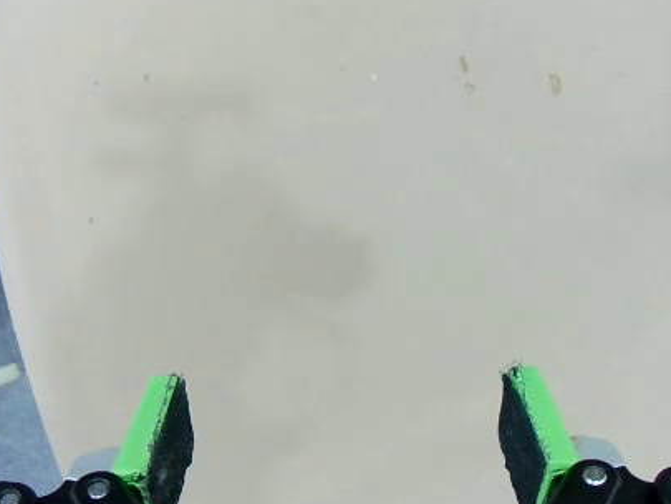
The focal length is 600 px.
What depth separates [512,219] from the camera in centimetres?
35.2

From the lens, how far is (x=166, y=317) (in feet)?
1.197

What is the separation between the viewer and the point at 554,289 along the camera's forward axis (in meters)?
0.360

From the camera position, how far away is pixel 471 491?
1.267 feet

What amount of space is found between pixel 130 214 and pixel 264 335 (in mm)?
111

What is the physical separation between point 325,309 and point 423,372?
0.074 metres

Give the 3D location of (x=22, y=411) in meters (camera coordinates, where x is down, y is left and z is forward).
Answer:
(0.387, 0.740, 1.262)

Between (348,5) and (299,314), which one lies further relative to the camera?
(299,314)

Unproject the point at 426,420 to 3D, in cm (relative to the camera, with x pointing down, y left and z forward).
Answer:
(10.9, -5.9, 37.6)

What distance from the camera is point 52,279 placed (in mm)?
362

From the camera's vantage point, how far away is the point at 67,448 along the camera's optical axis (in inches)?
15.12

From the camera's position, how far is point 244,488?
387 millimetres

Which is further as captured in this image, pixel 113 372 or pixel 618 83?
pixel 113 372

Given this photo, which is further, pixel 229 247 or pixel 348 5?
pixel 229 247

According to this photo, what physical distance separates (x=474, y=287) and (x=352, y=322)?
0.078 m

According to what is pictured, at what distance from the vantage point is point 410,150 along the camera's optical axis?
1.134 ft

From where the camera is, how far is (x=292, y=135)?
13.57 inches

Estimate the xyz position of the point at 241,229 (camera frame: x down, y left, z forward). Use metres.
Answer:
(-0.013, 0.056, 0.355)

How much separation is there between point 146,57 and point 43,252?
142 mm

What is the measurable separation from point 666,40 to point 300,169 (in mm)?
251

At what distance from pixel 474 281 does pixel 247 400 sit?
16.1 cm
